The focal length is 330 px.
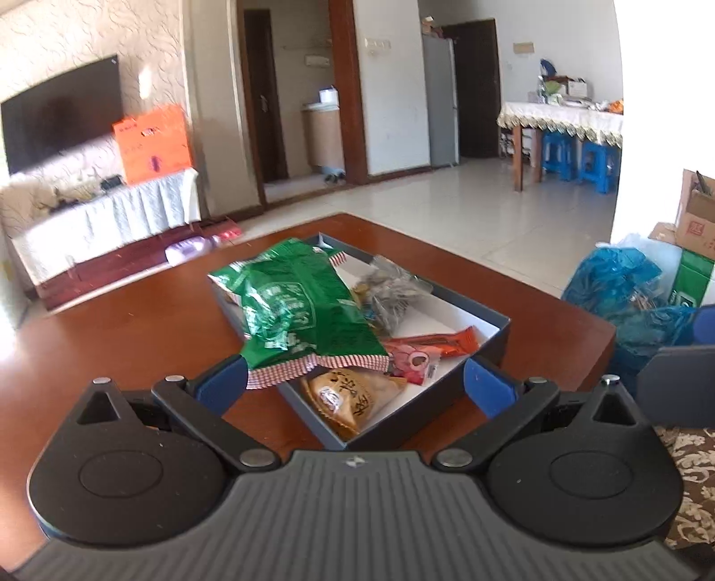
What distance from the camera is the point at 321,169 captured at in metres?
3.427

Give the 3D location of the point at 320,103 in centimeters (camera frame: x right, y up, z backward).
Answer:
(-32.6, 172.4, -294.9)

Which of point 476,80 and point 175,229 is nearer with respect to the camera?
point 175,229

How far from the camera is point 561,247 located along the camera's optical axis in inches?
59.61

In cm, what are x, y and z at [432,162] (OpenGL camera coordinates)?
(87.8, 125.5, -339.9)

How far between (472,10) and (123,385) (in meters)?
4.711

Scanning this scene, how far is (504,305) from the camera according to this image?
404 mm

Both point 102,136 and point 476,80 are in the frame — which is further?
point 476,80

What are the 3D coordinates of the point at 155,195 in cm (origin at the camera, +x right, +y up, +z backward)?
(-114.7, 46.2, -160.4)

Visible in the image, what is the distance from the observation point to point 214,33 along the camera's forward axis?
1720mm

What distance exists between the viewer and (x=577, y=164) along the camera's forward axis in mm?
2905

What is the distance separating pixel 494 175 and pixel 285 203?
213.6 cm

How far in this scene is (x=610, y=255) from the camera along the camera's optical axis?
2.077 feet

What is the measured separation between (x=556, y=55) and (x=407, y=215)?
282.3 cm

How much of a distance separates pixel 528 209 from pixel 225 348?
7.515 ft

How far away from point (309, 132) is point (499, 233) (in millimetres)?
2383

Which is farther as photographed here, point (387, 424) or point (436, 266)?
point (436, 266)

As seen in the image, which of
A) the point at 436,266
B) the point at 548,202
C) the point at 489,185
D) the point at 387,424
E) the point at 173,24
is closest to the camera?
the point at 387,424

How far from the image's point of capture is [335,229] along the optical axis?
2.191 feet

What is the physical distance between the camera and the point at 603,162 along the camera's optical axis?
2.528 m

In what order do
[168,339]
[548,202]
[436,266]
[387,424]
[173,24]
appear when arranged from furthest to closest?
[548,202] → [173,24] → [436,266] → [168,339] → [387,424]

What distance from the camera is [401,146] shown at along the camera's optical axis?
3079 millimetres

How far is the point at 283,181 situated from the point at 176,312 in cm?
314.0
